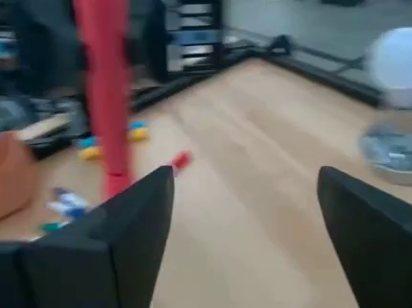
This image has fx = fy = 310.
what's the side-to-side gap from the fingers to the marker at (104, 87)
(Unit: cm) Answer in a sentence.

Taken left-right from the claw, the marker at (104, 87) is located 5.9 centimetres left.

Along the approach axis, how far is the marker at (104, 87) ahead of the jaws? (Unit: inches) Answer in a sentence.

In the pointing direction, the distance still to close between the jaws and the marker at (104, 87) is 1.6 inches.

